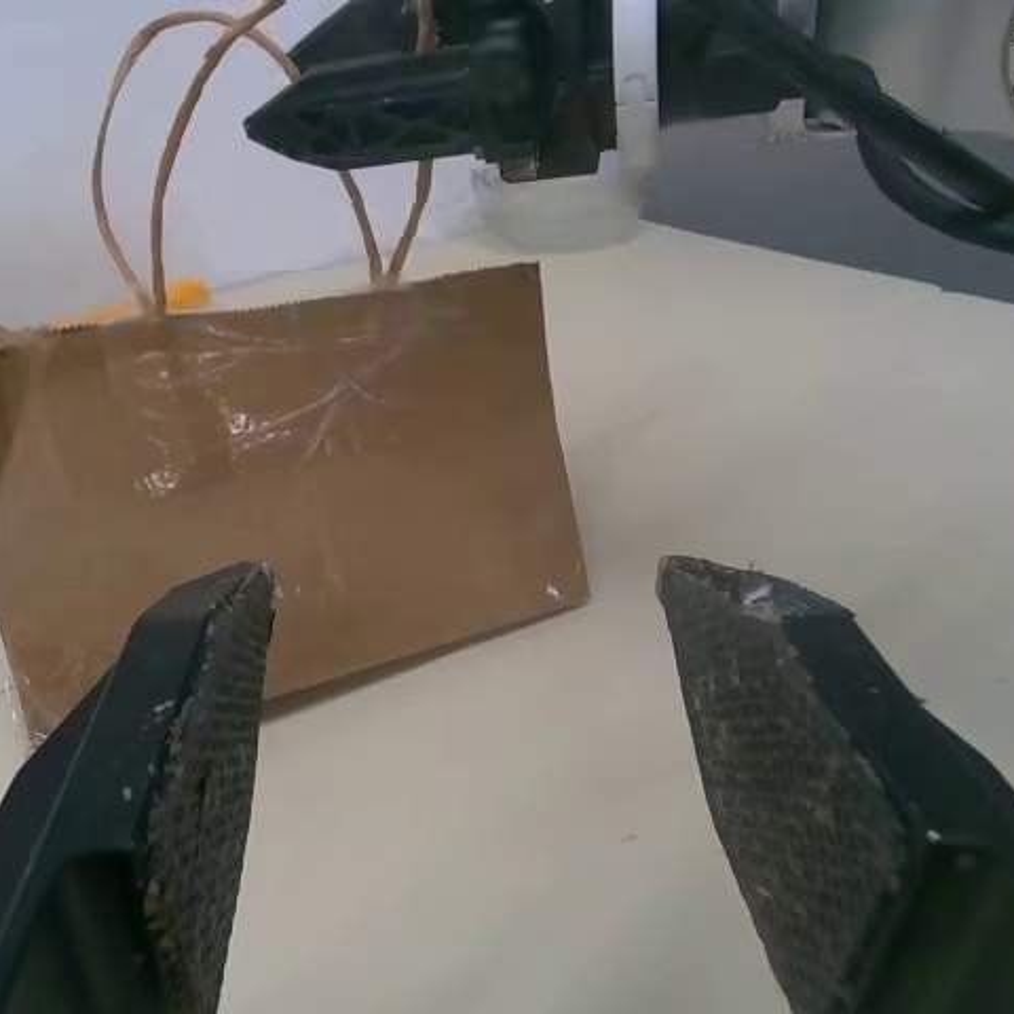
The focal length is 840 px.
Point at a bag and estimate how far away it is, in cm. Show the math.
Pixel: (298, 484)
Edge pixels: (235, 312), (300, 691)
Apparent size = sqrt((300 - 235)^2 + (691 - 312)^2) = 385 px
True size: about 12.3 cm
Depth = focal length * true size / apparent size = 840 * 12.3 / 385 = 26.8 cm
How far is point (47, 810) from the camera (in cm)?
6.2
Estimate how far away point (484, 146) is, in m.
0.206
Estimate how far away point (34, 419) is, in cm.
24.8
